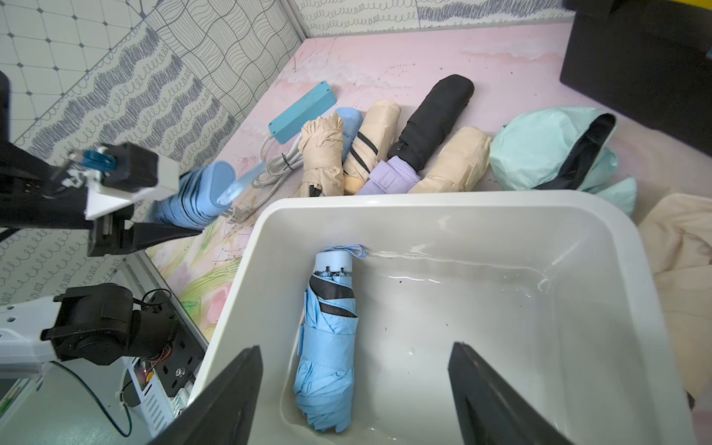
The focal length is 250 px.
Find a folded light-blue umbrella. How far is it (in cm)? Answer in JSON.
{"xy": [326, 346], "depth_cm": 26.2}
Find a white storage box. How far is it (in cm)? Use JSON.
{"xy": [424, 198], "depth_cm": 19.9}
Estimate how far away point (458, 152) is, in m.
0.307
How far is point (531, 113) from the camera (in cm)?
27.3
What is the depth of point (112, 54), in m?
0.498
